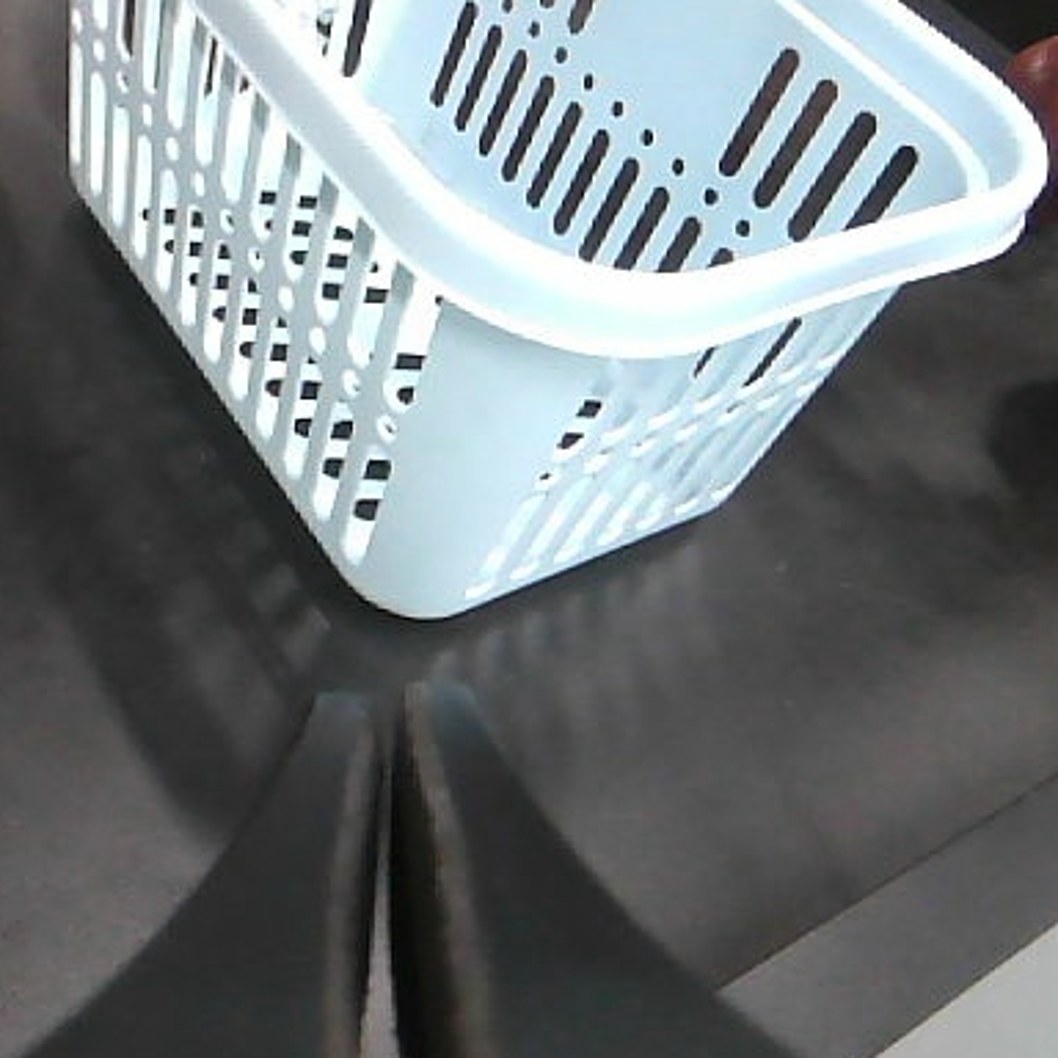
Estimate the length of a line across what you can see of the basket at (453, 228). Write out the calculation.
Actual size ≈ 26.9 cm
Endpoints: (103, 228), (1020, 228)
Size in pixels = 1020 − 103 = 917 px
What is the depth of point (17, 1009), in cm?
29.3
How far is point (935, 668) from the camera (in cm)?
43.1
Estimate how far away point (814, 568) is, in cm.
44.8
